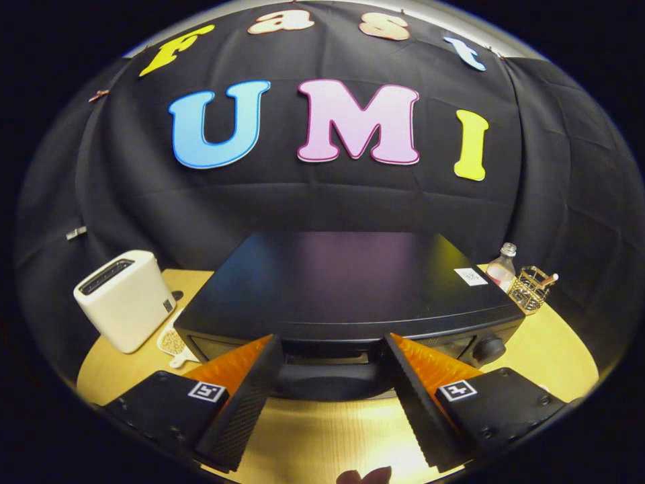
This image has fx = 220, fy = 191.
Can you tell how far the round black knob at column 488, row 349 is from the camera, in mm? 140 millimetres
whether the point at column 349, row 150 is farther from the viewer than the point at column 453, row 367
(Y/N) Y
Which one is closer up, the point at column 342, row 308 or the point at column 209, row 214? the point at column 342, row 308
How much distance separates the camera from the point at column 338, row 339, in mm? 141 millimetres
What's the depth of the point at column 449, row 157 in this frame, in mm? 577 millimetres
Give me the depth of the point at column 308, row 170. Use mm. 575 millimetres
